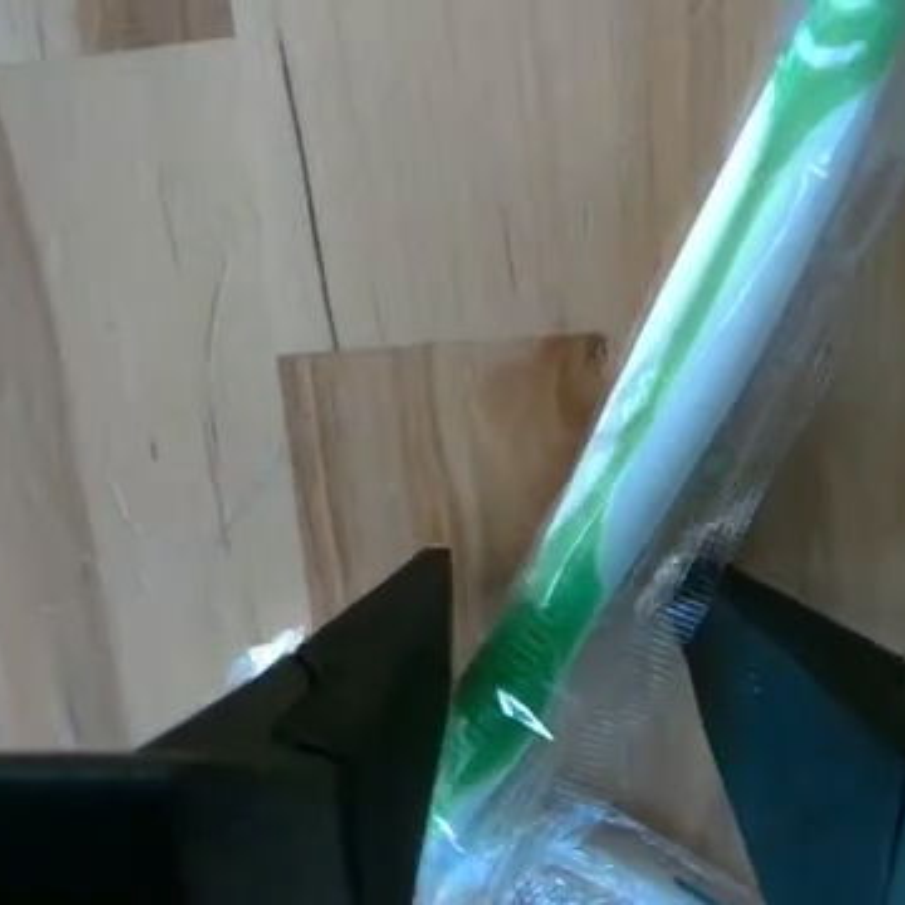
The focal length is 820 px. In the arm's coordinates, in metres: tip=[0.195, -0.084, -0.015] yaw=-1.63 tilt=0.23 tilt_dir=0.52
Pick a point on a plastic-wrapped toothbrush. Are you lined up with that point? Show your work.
Plastic-wrapped toothbrush: at (735, 275)
Going straight down, the gripper lands at: (573, 600)
Offset right in the image ≈ 0.015 m
Offset up in the image ≈ 0.041 m
Image right, in the arm's axes = (cos(yaw), sin(yaw)) = (cos(-1.63), sin(-1.63)) = (-0.059, -0.998)
Image up, in the arm's axes = (-sin(yaw), cos(yaw)) = (0.998, -0.059)
Move = offset right × image right + offset up × image up = 0.015 × (-0.059, -0.998) + 0.041 × (0.998, -0.059) = (0.040, -0.017) m
Goal = tip + move = (0.195, -0.084) + (0.040, -0.017) = (0.235, -0.101) m
Length of the move = √(0.040² + (-0.017)²) = 0.043 m
Lined up (within 0.02 m)? 0.043 ≥ 0.02, so no
